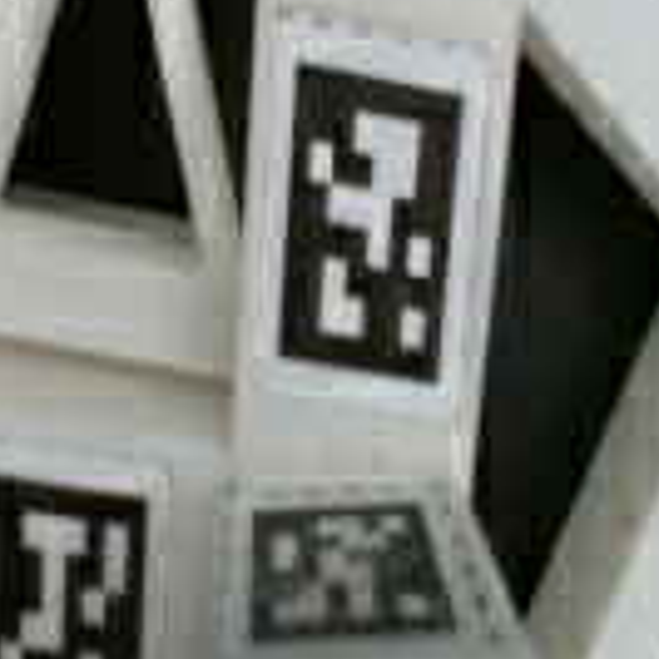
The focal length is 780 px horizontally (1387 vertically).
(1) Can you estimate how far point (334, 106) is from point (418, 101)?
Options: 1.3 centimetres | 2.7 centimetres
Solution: 1.3 centimetres
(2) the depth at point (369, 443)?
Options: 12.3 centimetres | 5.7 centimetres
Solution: 12.3 centimetres
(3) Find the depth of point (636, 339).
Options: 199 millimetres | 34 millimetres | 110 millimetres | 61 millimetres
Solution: 199 millimetres
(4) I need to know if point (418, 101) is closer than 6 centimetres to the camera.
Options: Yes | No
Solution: No
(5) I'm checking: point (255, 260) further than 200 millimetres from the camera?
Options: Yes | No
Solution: No
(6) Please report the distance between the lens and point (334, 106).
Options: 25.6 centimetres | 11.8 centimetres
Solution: 11.8 centimetres
